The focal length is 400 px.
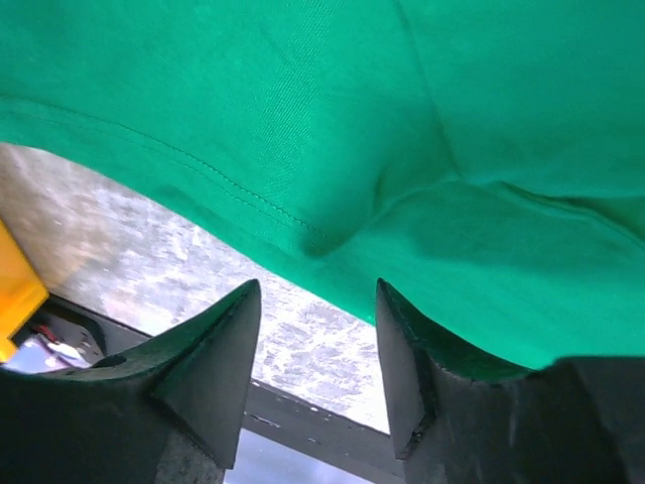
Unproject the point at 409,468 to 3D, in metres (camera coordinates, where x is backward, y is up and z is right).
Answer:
(-0.085, -0.049, 0.017)

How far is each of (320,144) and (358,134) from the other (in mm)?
14

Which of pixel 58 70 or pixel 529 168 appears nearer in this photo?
pixel 529 168

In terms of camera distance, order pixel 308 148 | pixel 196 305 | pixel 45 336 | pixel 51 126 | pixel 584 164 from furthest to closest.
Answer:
1. pixel 45 336
2. pixel 196 305
3. pixel 51 126
4. pixel 308 148
5. pixel 584 164

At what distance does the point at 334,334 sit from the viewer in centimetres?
23.6

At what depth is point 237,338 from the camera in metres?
0.112

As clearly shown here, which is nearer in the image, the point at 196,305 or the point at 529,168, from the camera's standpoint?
the point at 529,168

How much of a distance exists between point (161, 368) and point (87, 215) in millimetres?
211

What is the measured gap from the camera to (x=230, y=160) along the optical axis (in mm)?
159

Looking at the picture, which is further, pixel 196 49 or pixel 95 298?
pixel 95 298

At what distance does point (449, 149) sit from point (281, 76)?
2.32 inches

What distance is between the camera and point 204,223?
18.9 centimetres

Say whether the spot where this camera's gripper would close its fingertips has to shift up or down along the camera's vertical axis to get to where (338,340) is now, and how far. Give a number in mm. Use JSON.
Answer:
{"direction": "down", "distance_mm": 42}

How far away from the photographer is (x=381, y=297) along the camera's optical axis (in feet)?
0.424

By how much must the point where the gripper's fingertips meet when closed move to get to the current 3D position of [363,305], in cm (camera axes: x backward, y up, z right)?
(-4.5, -1.3, 2.1)

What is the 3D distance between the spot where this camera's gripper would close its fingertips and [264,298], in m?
0.094

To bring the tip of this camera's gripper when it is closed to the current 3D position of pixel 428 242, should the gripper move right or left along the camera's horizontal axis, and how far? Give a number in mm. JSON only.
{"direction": "right", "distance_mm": 43}

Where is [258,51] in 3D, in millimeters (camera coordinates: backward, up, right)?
(-125, 60, -23)

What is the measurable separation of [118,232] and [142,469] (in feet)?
0.677

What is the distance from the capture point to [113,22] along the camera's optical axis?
134 millimetres

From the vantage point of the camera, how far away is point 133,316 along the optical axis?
32.5cm

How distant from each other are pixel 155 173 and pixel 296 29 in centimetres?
10.0

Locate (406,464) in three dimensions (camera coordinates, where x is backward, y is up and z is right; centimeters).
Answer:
(-8.7, -5.0, 1.7)

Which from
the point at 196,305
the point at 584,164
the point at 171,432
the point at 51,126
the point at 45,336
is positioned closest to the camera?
the point at 171,432

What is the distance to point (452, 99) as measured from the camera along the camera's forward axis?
115 mm

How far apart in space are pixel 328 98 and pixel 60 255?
0.265 metres

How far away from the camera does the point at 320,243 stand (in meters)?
0.169
